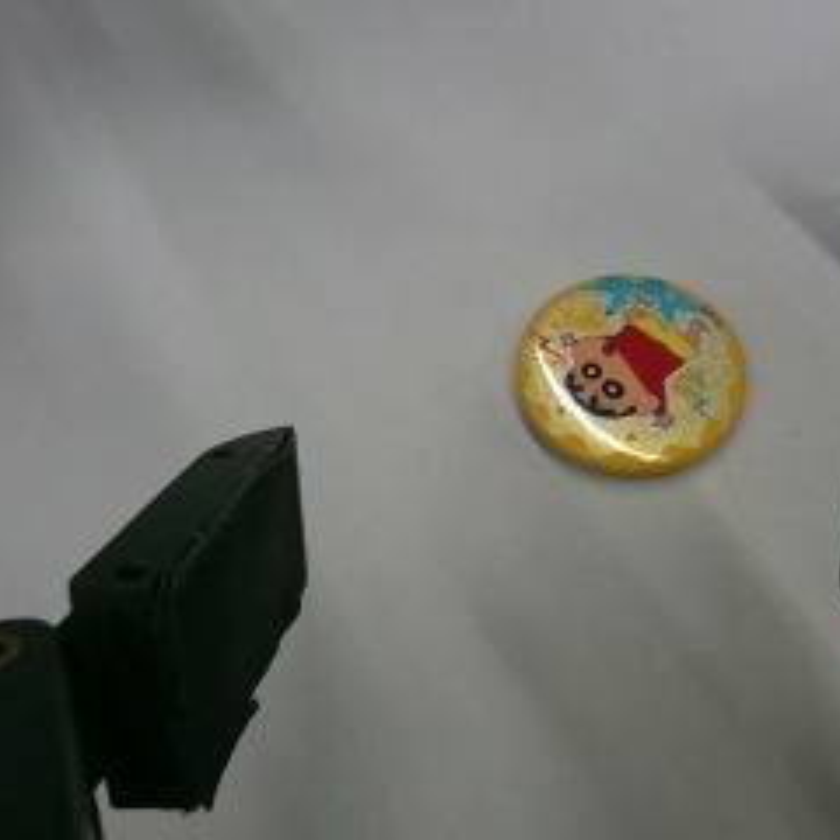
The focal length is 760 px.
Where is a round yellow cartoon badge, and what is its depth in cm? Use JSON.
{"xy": [628, 355], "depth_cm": 14.6}
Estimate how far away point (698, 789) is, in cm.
11.9
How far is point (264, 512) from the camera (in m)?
0.081
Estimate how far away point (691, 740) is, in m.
0.122
